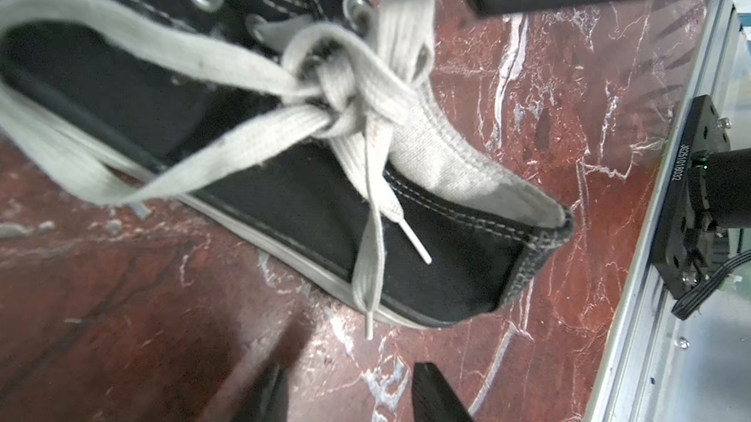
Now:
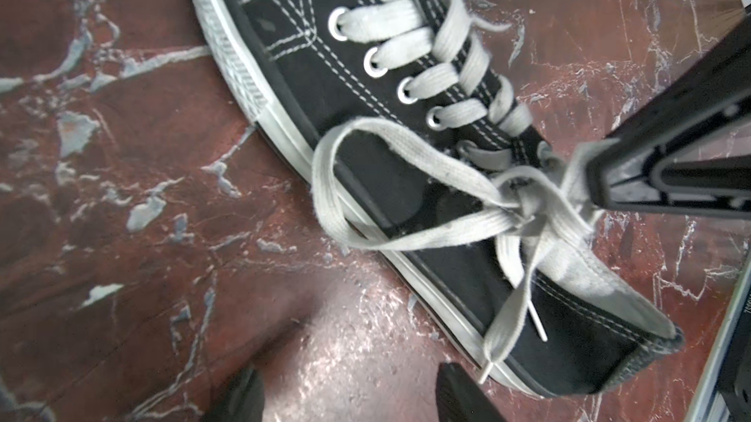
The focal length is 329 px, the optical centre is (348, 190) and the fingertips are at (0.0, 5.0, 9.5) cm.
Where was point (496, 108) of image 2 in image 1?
out of view
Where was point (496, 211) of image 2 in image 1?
[298, 106]
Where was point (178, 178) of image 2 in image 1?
out of view
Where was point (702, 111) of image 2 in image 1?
out of view
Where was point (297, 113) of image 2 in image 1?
out of view
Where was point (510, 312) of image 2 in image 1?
[369, 243]
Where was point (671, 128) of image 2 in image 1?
out of view
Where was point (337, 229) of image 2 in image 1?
[87, 184]
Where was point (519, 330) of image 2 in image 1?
[382, 263]
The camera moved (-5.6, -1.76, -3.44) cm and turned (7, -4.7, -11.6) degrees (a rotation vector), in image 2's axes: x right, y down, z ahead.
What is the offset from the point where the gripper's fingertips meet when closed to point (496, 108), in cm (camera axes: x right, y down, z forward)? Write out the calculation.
In image 1: out of view, so can't triangulate
Estimated depth ≈ 11.8 cm
Right of the camera = (x - centre x) × depth / focal length = (496 - 348) × 11.8 / 329 = 5.3 cm
Down from the camera = (y - centre y) × depth / focal length = (108 - 190) × 11.8 / 329 = -2.9 cm
From the fingertips = (right, down, depth) - fingertips = (5.3, -2.9, 11.8) - (0.0, 5.0, 9.5) = (5.3, -7.9, 2.3) cm
Between the fingers? no
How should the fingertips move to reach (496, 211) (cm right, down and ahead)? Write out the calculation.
In image 1: (298, 106)
Lens distortion: small
With the camera's turn undone = (298, 106) rotated by (-7, 4.7, 11.6) degrees = (339, 143)
Disparity in x = 339 - 496 = -157 px
Pixels from centre = 339 - 348 = -9 px
Depth = (focal length × move right - pixels from centre × move ahead) / disparity = (329 × (-5.6) - (-9) × (-3.44)) / (-157) = (-1842.4 - 30.96) / (-157) = -1873.36 / (-157) = 11.9 cm
Right of the camera = (x - centre x) × depth / focal length = (496 - 348) × 11.9 / 329 = 5.4 cm
Down from the camera = (y - centre y) × depth / focal length = (211 - 190) × 11.9 / 329 = 0.8 cm
From the fingertips = (right, down, depth) - fingertips = (5.4, 0.8, 11.9) - (0.0, 5.0, 9.5) = (5.4, -4.2, 2.4) cm
Between the fingers? no
